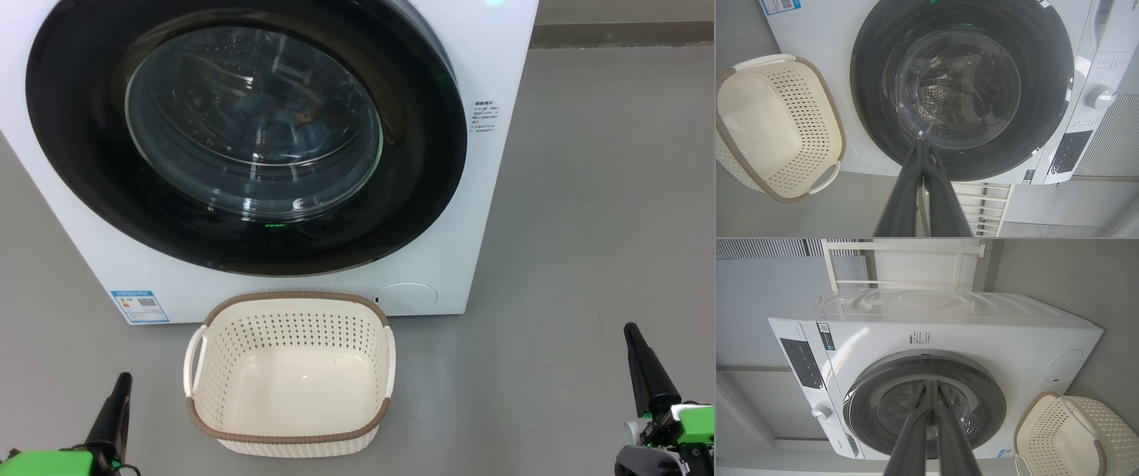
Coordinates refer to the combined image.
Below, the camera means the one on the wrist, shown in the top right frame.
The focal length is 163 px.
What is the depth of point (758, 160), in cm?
35.2
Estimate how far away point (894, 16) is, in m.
0.286
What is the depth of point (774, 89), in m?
0.378
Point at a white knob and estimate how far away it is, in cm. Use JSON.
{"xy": [1101, 97], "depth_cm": 31.0}
